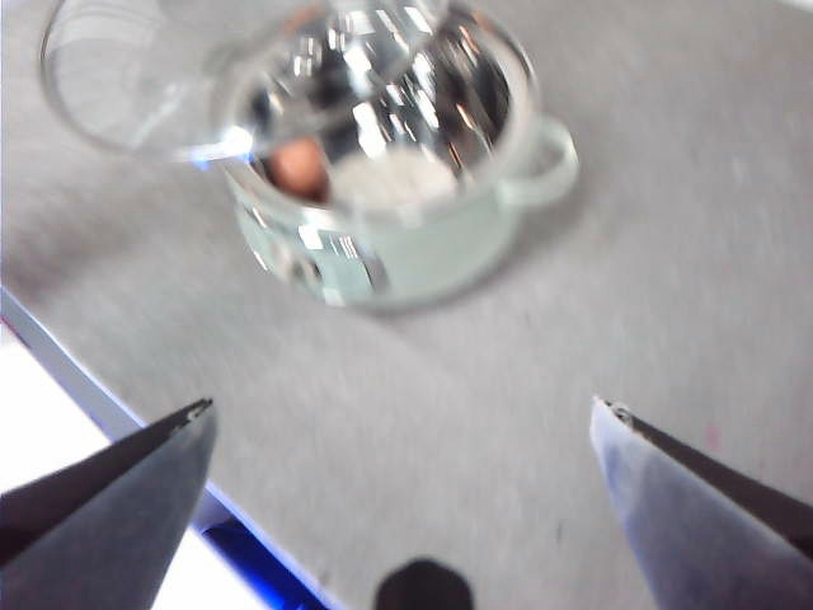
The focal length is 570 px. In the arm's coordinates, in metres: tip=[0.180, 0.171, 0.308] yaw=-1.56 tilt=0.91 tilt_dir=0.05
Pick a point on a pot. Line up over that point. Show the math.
Pot: pixel (407, 243)
Going straight down, the gripper lands at: (431, 567)
Offset right in the picture: about -0.014 m
Offset up in the picture: about 0.183 m
Picture right, in the arm's axes = (cos(yaw), sin(yaw)) = (cos(-1.56), sin(-1.56)) = (0.011, -1.000)
Picture up, in the arm's axes = (-sin(yaw), cos(yaw)) = (1.000, 0.011)
Move = offset right * picture right + offset up * picture up = -0.014 * (0.011, -1.000) + 0.183 * (1.000, 0.011) = (0.183, 0.016) m
Target = tip + move = (0.180, 0.171) + (0.183, 0.016) = (0.363, 0.187) m
Distance to move = sqrt(0.183^2 + 0.016^2) = 0.184 m
Already lined up (within 0.02 m)? 0.184 >= 0.02, so no
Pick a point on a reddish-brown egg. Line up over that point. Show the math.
Reddish-brown egg: pixel (301, 167)
Going straight down, the gripper lands at: (431, 567)
Offset right in the picture: about -0.100 m
Offset up in the picture: about 0.278 m
Picture right, in the arm's axes = (cos(yaw), sin(yaw)) = (cos(-1.56), sin(-1.56)) = (0.011, -1.000)
Picture up, in the arm's axes = (-sin(yaw), cos(yaw)) = (1.000, 0.011)
Move = offset right * picture right + offset up * picture up = -0.100 * (0.011, -1.000) + 0.278 * (1.000, 0.011) = (0.277, 0.103) m
Target = tip + move = (0.180, 0.171) + (0.277, 0.103) = (0.457, 0.274) m
Distance to move = sqrt(0.277^2 + 0.103^2) = 0.296 m
Already lined up (within 0.02 m)? 0.296 >= 0.02, so no
